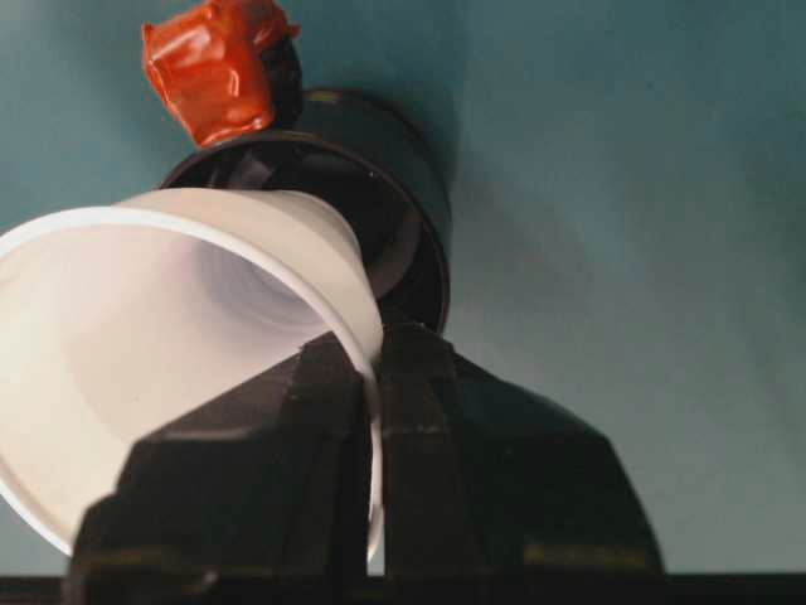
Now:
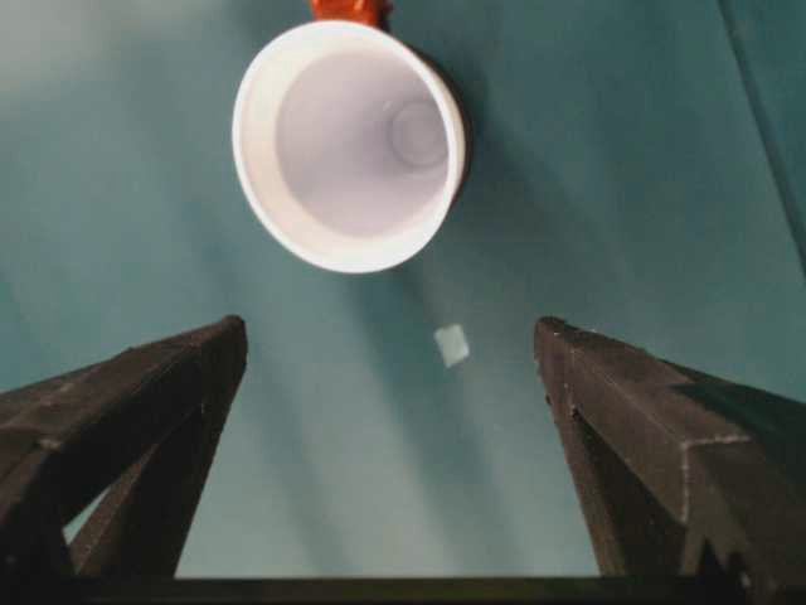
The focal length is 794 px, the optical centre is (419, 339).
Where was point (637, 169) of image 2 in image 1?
[685, 205]
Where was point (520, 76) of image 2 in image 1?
[505, 90]
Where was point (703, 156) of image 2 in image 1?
[780, 179]
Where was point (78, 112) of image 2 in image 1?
out of view
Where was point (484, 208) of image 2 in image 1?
[470, 277]
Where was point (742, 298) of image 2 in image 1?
out of view
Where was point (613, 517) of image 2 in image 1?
on the gripper
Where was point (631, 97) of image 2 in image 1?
[674, 105]
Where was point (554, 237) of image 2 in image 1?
[572, 304]
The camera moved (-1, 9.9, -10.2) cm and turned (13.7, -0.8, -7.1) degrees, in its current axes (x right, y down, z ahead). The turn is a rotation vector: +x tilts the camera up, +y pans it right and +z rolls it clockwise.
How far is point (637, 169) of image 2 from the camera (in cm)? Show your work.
Same point in image 1: (685, 205)
Lens distortion: small
Without the rotation = (685, 205) rotated by (-13.7, 0.8, 7.1) degrees = (698, 430)
Shift in y = 430 − 169 = 261 px
Pixels from centre = 430 − 339 = 91 px
Depth = (focal length × move down − pixels from centre × move ahead) / shift = (794 × 9.9 − 91 × (-10.2)) / 261 = (7860.6 − (-928.2)) / 261 = 8788.8 / 261 = 33.7 cm
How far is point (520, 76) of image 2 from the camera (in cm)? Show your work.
Same point in image 1: (505, 90)
Lens distortion: small
Without the rotation = (505, 90) rotated by (-13.7, 0.8, 7.1) degrees = (530, 299)
Shift in y = 299 − 76 = 223 px
Pixels from centre = 299 − 339 = -40 px
Depth = (focal length × move down − pixels from centre × move ahead) / shift = (794 × 9.9 − (-40) × (-10.2)) / 223 = (7860.6 − 408) / 223 = 7452.6 / 223 = 33.4 cm
